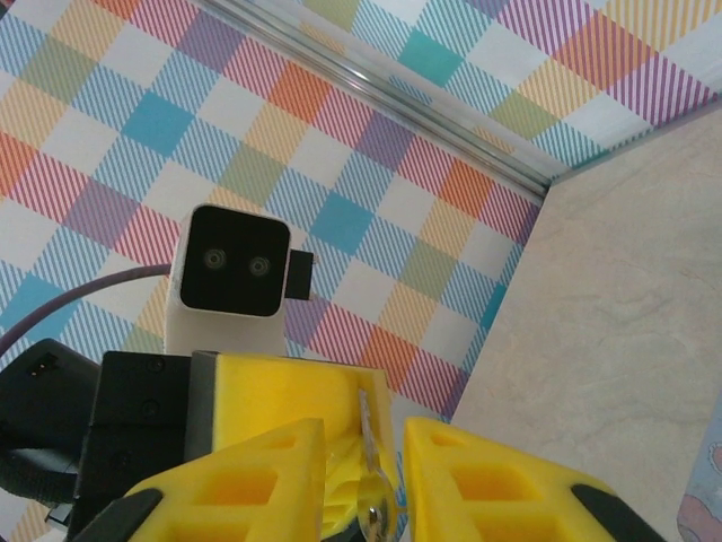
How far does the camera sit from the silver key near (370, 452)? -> approx. 9.7 centimeters
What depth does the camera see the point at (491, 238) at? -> approx. 83.2 centimeters
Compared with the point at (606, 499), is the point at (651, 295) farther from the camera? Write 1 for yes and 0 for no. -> 1
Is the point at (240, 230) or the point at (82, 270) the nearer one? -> the point at (240, 230)
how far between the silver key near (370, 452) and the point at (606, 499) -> approx. 4.9 centimeters
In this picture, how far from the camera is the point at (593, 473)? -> approx. 40.3 centimeters
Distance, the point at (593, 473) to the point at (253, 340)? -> approx. 37.7 centimeters
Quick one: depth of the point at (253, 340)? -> approx. 18.0 centimeters
